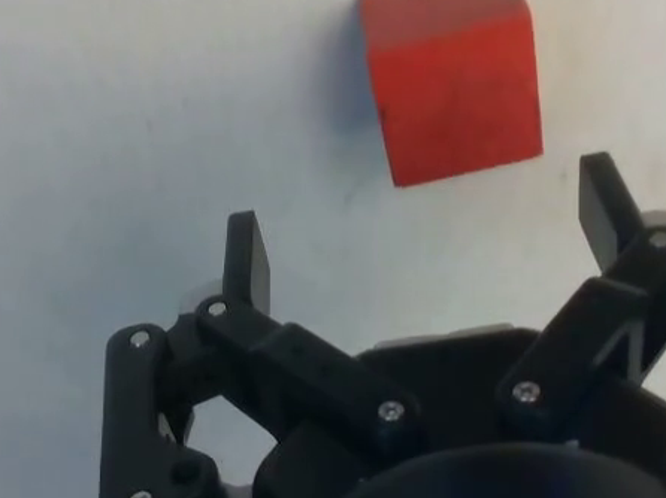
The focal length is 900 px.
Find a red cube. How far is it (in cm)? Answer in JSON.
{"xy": [450, 72], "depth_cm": 27.8}
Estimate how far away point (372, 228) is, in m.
0.372
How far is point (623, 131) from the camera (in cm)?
34.8
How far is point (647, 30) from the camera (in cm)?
32.4
